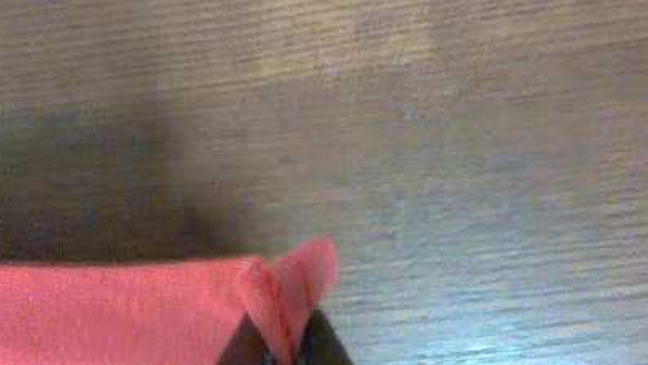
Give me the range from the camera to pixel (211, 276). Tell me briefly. Approximately 0.15m.
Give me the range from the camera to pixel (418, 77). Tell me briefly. Approximately 0.16m.
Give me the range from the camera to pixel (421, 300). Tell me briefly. Approximately 0.16m.
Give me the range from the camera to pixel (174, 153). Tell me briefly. Approximately 0.15m.
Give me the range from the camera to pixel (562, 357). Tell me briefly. Approximately 0.17m.
